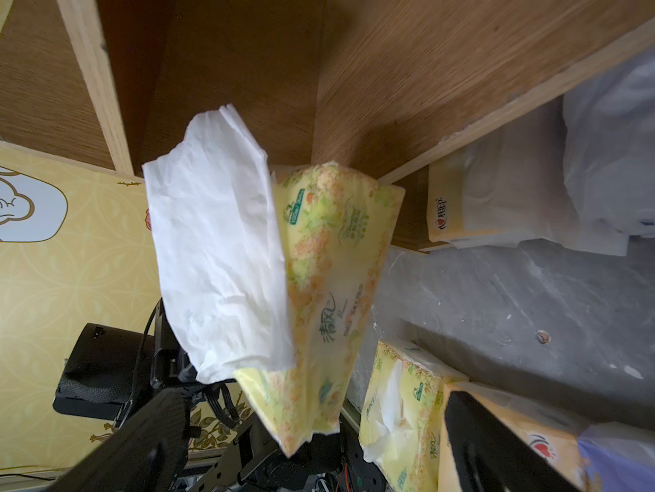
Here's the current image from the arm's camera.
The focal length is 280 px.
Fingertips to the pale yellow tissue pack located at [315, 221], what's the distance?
2.4 in
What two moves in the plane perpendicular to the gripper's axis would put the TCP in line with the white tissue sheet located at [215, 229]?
left 1.5 in, up 1.8 in
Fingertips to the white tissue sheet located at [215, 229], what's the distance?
2.7 in
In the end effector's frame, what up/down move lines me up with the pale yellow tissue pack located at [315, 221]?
up 2.0 in
